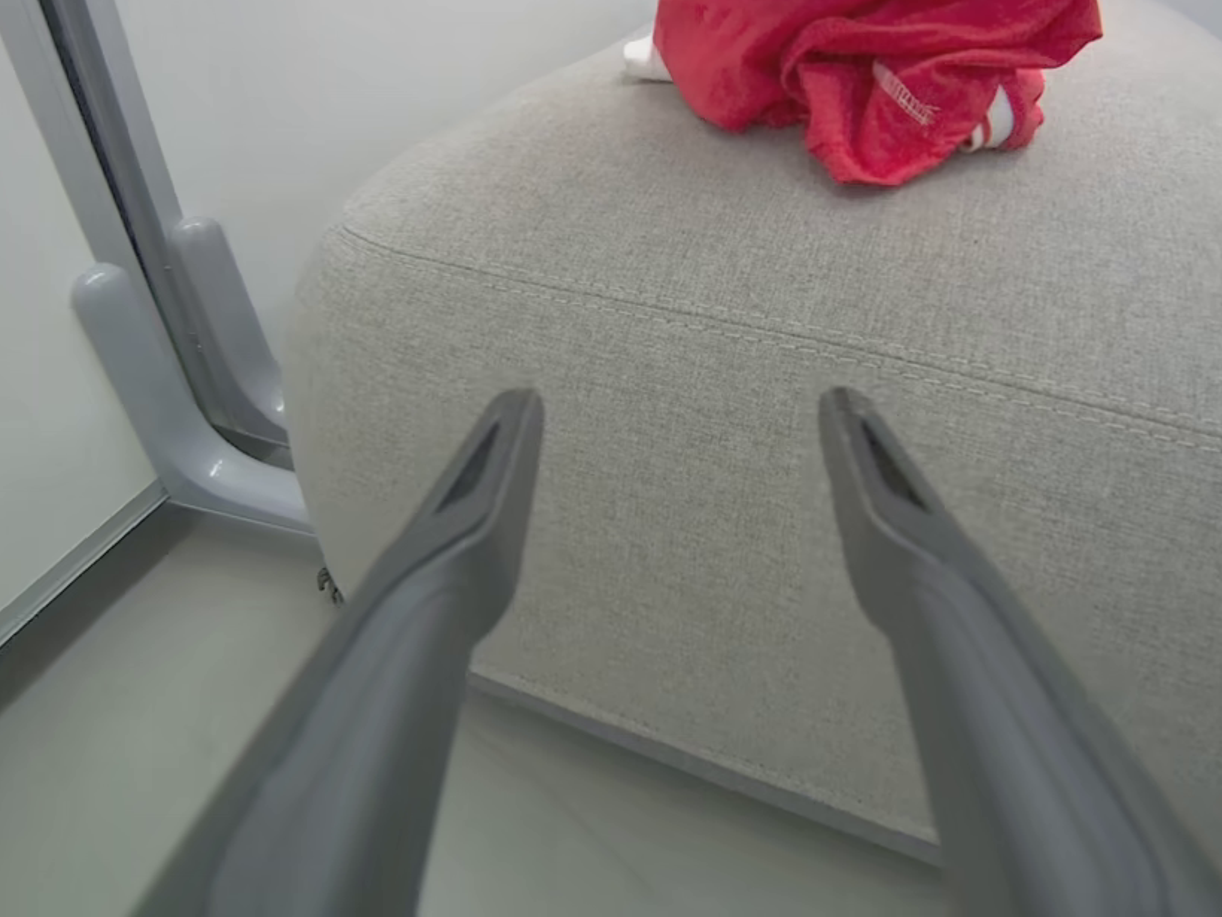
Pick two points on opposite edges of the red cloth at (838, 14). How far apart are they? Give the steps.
Real size ≈ 18.8 cm
Edge pixels: (657, 14), (1097, 14)
Apparent size = 1097 - 657 = 440 px
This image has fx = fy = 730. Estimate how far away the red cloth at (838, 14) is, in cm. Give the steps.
Distance = focal length × real size / apparent size = 730 × 18.8 / 440 = 31.2 cm
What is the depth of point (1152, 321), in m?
0.231
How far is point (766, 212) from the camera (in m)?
0.276
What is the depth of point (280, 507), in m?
0.519
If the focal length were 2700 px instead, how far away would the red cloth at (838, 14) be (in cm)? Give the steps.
Distance = focal length × real size / apparent size = 2700 × 18.8 / 440 = 115.4 cm
